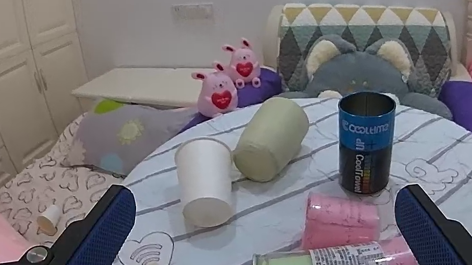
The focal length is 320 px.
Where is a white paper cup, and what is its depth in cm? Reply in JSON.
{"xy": [205, 182], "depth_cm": 32.1}
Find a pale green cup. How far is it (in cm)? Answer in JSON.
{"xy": [270, 139], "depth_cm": 38.3}
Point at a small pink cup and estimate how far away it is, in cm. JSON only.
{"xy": [340, 218], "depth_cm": 25.1}
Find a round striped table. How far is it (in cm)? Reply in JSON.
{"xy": [464, 200], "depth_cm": 30.6}
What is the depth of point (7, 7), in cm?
130.1
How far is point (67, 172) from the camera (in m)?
1.118
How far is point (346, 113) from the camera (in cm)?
32.3
